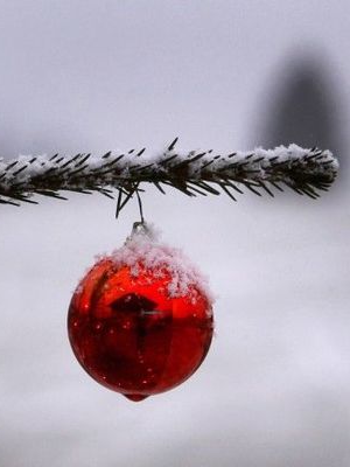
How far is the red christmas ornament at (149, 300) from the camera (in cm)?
88.4
